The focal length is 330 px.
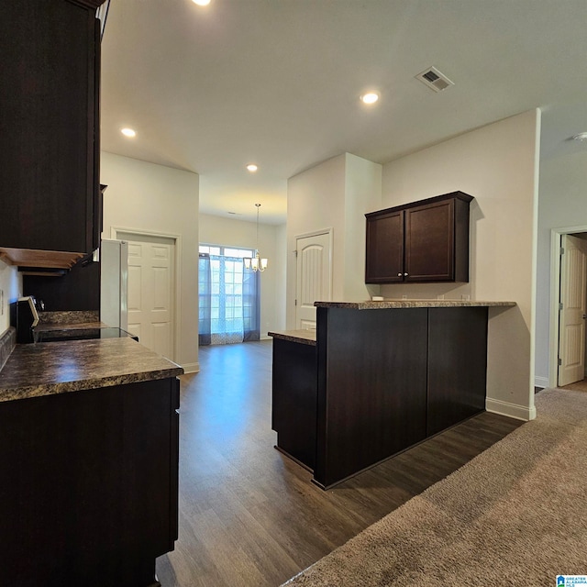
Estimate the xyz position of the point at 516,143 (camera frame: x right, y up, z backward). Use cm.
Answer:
(224, 151, -331)

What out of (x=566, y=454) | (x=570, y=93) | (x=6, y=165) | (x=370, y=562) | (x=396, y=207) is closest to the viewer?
(x=6, y=165)

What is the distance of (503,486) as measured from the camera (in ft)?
6.68

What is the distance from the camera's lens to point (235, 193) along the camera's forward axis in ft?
20.3

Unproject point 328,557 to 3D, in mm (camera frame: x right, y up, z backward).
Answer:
(160, -1192, -1489)

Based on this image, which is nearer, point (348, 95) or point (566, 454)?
point (566, 454)

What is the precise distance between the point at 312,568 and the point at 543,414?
3.16m

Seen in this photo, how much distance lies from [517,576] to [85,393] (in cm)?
187

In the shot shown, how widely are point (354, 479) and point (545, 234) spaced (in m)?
4.38

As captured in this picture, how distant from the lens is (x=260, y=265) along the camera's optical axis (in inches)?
266

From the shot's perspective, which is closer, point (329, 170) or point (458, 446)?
point (458, 446)

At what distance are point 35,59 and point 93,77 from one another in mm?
165

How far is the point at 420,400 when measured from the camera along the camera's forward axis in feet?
8.73

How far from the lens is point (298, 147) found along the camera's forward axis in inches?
163

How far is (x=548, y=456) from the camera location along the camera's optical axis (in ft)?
8.03

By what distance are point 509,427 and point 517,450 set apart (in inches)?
22.0

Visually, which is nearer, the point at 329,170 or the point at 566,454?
the point at 566,454

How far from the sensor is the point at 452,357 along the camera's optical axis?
9.98 feet

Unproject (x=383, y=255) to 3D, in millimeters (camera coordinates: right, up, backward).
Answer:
(1167, 492, -4254)

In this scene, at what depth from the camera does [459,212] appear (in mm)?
3588

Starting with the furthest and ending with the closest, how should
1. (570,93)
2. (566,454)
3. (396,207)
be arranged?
(396,207) > (570,93) > (566,454)

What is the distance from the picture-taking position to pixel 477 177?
143 inches

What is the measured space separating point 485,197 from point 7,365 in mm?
4148
